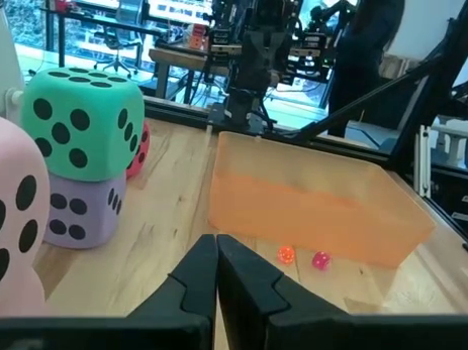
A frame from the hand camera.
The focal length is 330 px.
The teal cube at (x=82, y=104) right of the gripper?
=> no
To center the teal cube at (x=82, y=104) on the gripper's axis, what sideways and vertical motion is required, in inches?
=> It's 3.5 inches left and 1.1 inches up in the gripper's frame.
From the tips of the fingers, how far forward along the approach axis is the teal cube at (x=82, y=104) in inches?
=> 6.0 inches in the pointing direction.
